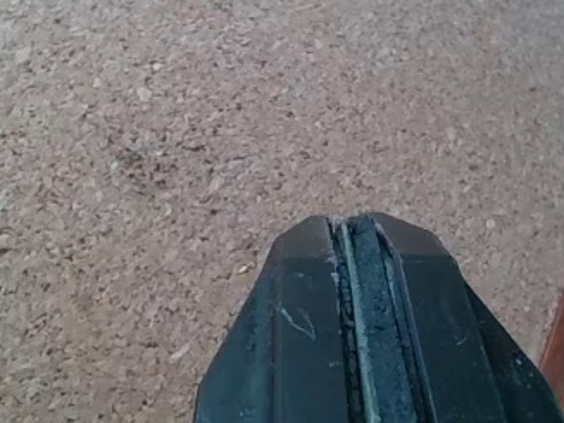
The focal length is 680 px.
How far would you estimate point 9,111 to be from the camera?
16.6 centimetres

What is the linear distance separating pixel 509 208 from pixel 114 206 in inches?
4.16

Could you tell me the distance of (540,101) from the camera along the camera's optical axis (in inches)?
8.40

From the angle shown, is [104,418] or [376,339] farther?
[104,418]

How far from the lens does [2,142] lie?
0.161m

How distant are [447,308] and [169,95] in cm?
12.6

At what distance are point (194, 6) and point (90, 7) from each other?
30 millimetres

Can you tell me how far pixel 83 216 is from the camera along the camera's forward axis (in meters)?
0.155

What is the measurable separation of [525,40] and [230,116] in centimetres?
11.2

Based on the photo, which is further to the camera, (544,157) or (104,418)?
(544,157)

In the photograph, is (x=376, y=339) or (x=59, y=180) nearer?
(x=376, y=339)

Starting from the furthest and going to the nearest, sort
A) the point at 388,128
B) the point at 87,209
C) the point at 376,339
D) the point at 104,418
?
1. the point at 388,128
2. the point at 87,209
3. the point at 104,418
4. the point at 376,339

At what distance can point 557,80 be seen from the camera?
0.724 feet

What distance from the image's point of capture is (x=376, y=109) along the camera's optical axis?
0.641 feet

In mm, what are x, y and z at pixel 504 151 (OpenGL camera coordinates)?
(65, 18, -198)

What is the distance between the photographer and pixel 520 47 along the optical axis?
225mm

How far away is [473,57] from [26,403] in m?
0.165

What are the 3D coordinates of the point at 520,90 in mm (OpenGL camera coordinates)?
(76, 39, -214)

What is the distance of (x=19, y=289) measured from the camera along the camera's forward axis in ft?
0.469

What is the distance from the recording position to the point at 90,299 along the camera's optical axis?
0.146 metres

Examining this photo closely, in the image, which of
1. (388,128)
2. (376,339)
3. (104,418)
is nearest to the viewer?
(376,339)

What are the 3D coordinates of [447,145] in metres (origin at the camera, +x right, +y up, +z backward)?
(0.047, 0.019, -0.195)

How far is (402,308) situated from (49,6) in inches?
6.07
